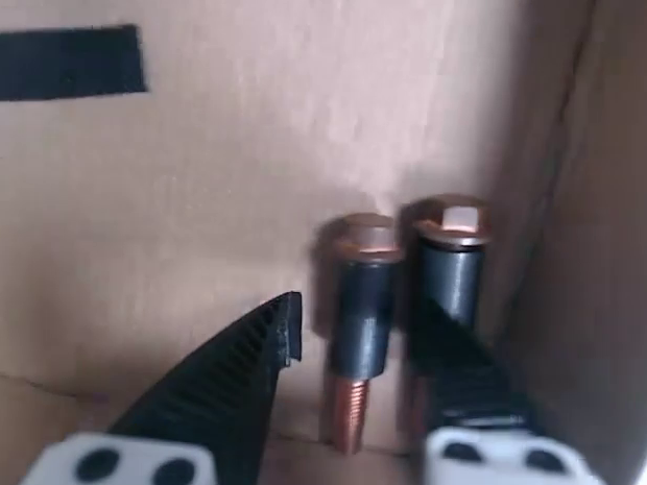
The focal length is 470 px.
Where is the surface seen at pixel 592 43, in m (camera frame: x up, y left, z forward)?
(0.049, -0.067, 0.115)

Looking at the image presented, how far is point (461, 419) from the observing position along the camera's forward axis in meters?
0.086

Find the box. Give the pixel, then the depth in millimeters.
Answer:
(200, 199), 135 millimeters

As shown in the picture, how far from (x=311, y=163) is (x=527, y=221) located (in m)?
0.062

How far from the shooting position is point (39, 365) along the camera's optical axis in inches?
6.03

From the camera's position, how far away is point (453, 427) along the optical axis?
8.3cm

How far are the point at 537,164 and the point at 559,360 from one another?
51 mm

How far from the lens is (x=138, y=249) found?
5.53 inches

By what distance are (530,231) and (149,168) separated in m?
0.108

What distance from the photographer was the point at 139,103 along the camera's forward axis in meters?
0.129

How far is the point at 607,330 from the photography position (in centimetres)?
9.7

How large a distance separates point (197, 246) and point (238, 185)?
22 mm

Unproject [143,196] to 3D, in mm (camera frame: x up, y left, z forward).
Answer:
(13, 51, 136)

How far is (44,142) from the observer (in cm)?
13.4

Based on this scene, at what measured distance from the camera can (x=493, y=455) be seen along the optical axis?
76 mm

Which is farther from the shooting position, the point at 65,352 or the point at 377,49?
the point at 65,352

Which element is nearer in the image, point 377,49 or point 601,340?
point 601,340

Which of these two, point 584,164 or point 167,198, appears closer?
point 584,164
